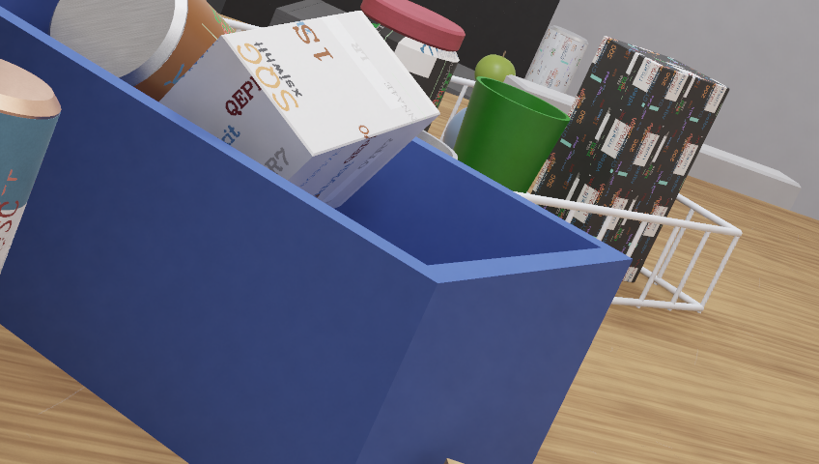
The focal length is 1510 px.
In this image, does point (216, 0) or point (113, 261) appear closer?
point (113, 261)

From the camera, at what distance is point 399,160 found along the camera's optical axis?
0.78m

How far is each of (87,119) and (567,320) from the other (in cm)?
23.3

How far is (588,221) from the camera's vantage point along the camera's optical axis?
114.7 centimetres

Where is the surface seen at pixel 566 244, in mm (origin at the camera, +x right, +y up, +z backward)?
(76, -6, -731)

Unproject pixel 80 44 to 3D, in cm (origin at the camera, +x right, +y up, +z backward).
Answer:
(-15.3, 8.7, -70.2)

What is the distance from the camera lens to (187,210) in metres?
0.61

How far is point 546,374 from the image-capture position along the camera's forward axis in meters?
0.71

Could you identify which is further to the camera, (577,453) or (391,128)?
(577,453)

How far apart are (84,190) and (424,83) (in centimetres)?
43.0

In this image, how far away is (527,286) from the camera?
0.63 meters

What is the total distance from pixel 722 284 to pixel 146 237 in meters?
0.84

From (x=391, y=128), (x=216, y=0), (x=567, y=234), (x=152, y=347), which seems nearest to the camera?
(x=152, y=347)

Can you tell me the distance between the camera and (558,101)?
75.35 inches

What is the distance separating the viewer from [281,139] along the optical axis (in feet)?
2.05

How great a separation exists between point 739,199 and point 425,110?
1.23 meters

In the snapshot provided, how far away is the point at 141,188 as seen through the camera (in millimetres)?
619
